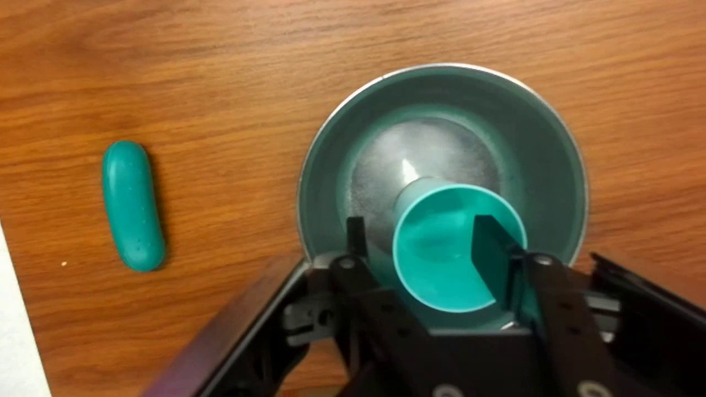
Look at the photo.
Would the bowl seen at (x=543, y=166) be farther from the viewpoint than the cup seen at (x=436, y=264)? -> no
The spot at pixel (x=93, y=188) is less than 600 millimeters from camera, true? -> yes
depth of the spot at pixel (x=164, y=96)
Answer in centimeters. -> I'd say 22.4 centimeters.
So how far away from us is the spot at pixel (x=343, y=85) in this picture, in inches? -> About 8.6 inches.
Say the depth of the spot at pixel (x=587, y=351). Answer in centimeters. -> Looks like 8.1 centimeters.
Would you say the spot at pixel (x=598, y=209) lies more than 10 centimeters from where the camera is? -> yes
